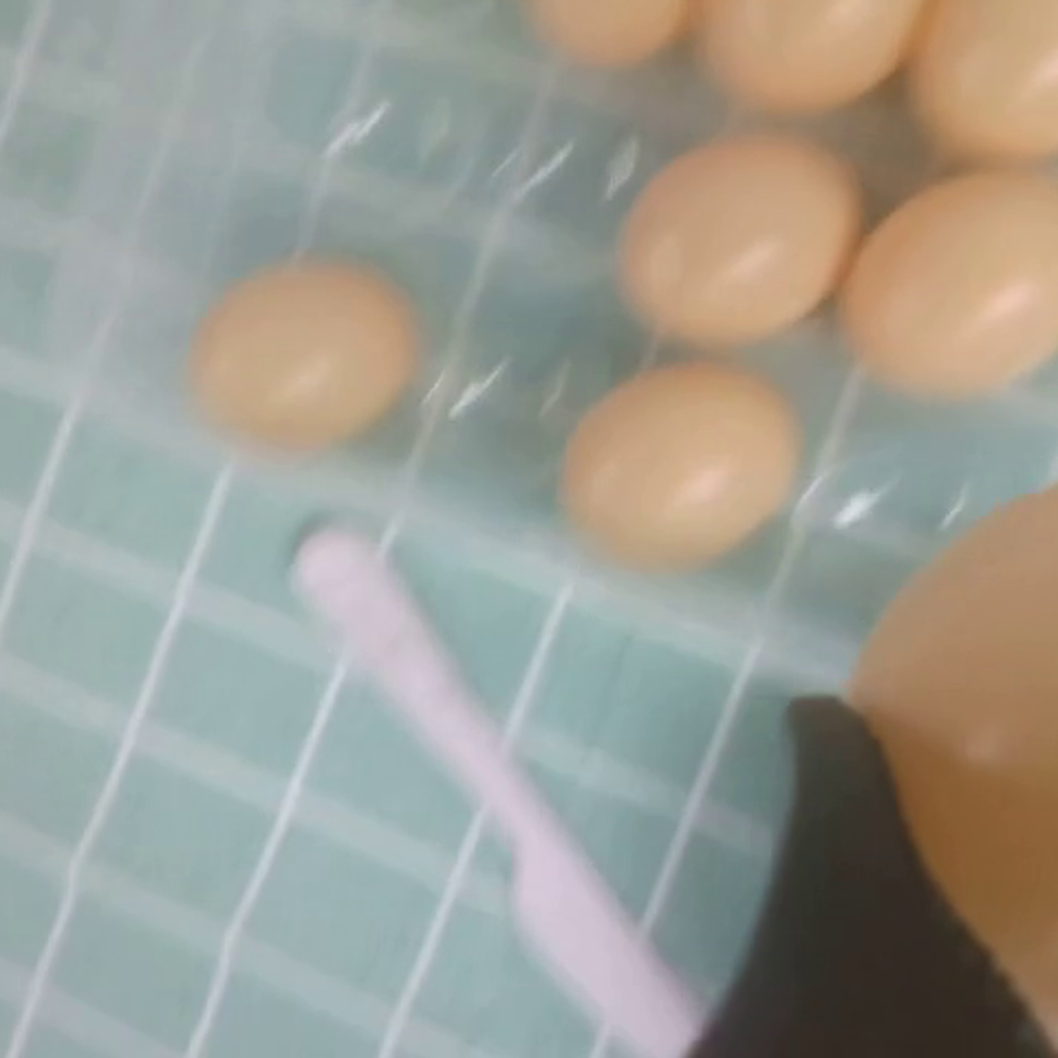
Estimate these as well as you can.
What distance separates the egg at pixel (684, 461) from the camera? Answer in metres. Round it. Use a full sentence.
Seen from the camera, the egg at pixel (684, 461) lies at a depth of 0.28 m.

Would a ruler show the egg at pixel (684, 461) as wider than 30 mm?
Yes.

